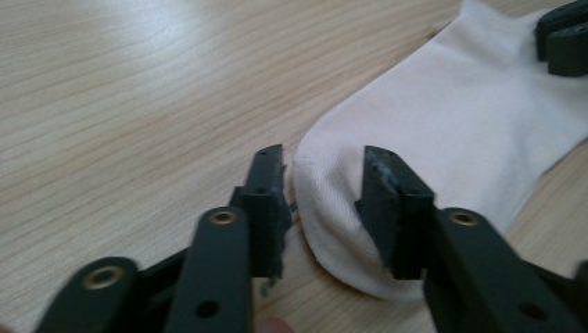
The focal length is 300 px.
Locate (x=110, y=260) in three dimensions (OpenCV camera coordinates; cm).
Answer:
(-3.7, 1.9, 6.0)

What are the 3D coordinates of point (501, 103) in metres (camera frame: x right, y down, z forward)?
(0.097, -0.030, 0.140)

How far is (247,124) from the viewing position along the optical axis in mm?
129

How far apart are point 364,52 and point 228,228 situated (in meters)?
0.130

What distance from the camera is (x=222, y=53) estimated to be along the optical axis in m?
0.147

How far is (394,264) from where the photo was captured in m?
0.077

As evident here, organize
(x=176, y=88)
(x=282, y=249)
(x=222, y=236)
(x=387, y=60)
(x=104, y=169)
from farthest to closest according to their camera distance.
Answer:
(x=387, y=60), (x=176, y=88), (x=104, y=169), (x=282, y=249), (x=222, y=236)

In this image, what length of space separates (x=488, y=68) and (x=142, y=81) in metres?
0.171

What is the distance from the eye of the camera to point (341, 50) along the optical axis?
6.23 inches

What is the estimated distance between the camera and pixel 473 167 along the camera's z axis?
0.376 ft

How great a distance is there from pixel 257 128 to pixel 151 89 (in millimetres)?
50

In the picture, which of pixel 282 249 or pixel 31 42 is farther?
pixel 31 42

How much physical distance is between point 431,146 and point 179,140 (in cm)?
10.1

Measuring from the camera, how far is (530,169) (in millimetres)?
130

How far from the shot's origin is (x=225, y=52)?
0.486ft

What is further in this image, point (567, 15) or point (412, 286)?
point (567, 15)

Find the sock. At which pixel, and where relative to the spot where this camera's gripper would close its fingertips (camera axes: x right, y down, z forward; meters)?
(445,132), offset (0.054, -0.022, 0.013)

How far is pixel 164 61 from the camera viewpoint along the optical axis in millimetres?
141
